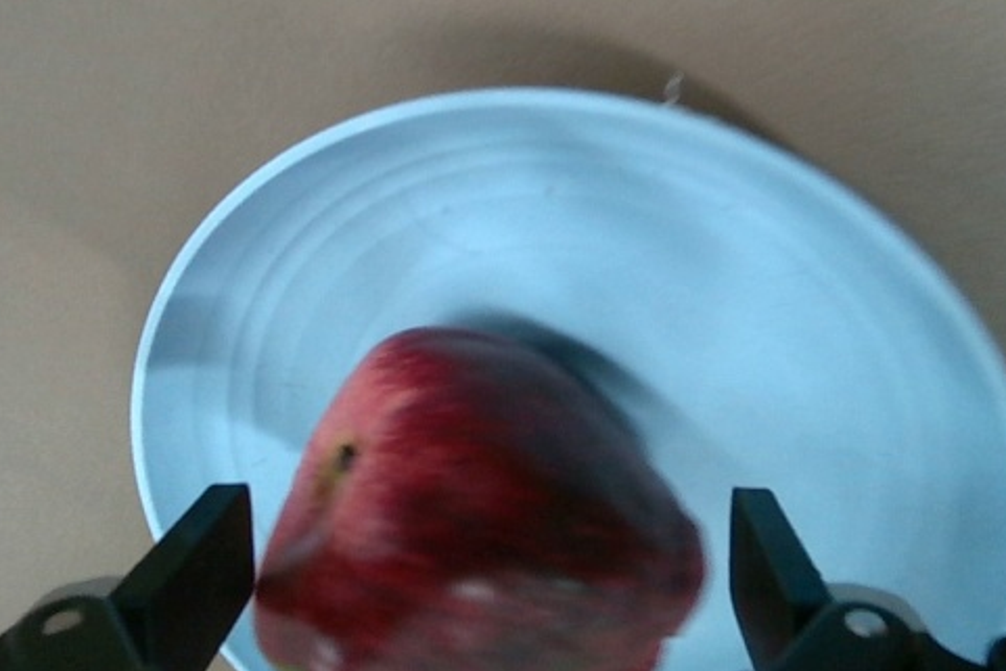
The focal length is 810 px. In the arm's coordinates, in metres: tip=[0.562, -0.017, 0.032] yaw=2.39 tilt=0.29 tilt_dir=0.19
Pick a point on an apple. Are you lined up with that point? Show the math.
Apple: at (482, 554)
Going straight down, the gripper lands at: (491, 534)
Offset right in the image ~ 0.006 m
Offset up in the image ~ 0.018 m (as if seen from straight overhead; perspective puts the point's pixel below the landing spot)
Image right, in the arm's axes = (cos(yaw), sin(yaw)) = (cos(2.39), sin(2.39)) = (-0.731, 0.683)
Image up, in the arm's axes = (-sin(yaw), cos(yaw)) = (-0.683, -0.731)
Move = offset right * image right + offset up * image up = 0.006 * (-0.731, 0.683) + 0.018 * (-0.683, -0.731) = (-0.017, -0.009) m
New position = tip + move = (0.562, -0.017) + (-0.017, -0.009) = (0.545, -0.026) m
Length of the move = sqrt((-0.017)**2 + (-0.009)**2) = 0.019 m
Lined up (within 0.02 m)? 0.019 < 0.02, so yes
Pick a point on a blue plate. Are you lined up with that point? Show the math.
Blue plate: at (783, 345)
Going straight down, the gripper lands at: (491, 534)
Offset right in the image ~ 0.058 m
Offset up in the image ~ 0.030 m
Image right, in the arm's axes = (cos(yaw), sin(yaw)) = (cos(2.39), sin(2.39)) = (-0.731, 0.683)
Image up, in the arm's axes = (-sin(yaw), cos(yaw)) = (-0.683, -0.731)
Move = offset right * image right + offset up * image up = 0.058 * (-0.731, 0.683) + 0.030 * (-0.683, -0.731) = (-0.063, 0.018) m
New position = tip + move = (0.562, -0.017) + (-0.063, 0.018) = (0.499, 0.001) m
Length of the move = sqrt((-0.063)**2 + 0.018**2) = 0.066 m
Lined up (within 0.02 m)? 0.066 >= 0.02, so no
